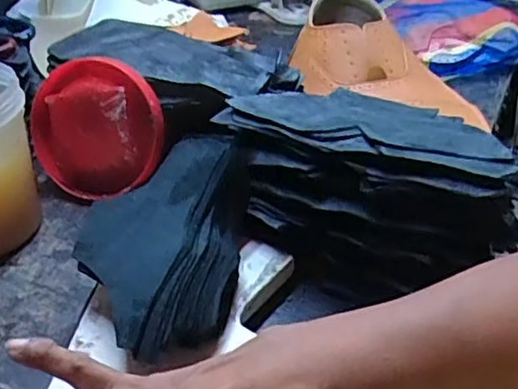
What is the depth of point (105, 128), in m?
0.53
